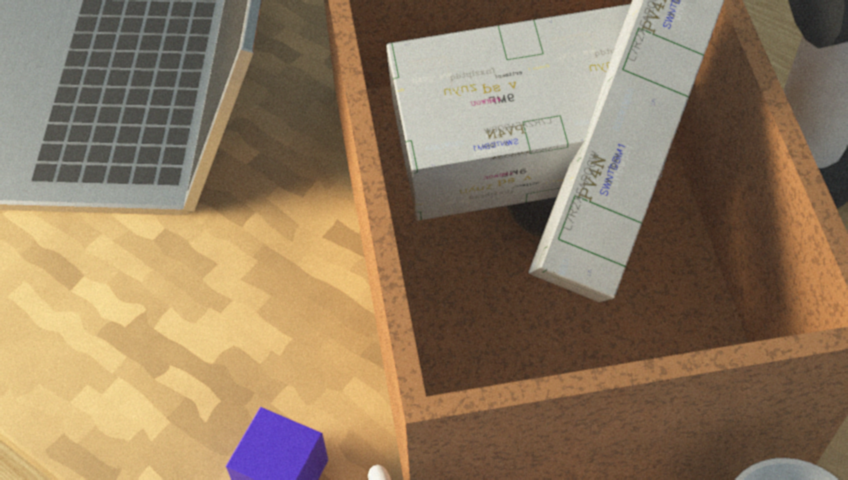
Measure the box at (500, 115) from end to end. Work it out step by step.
Physical span ~ 12.1 cm
Opposite edges: (399, 132), (597, 100)
Span in the image = sqrt((597 - 399)**2 + (132 - 100)**2) = 201 px
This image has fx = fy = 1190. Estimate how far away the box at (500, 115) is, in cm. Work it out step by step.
Distance = focal length * physical span / span in the image = 1190 * 12.1 / 201 = 71.6 cm
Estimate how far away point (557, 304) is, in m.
0.831
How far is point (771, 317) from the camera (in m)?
0.760
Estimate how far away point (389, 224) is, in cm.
66.9
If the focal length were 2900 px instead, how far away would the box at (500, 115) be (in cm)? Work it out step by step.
Distance = focal length * physical span / span in the image = 2900 * 12.1 / 201 = 174.6 cm
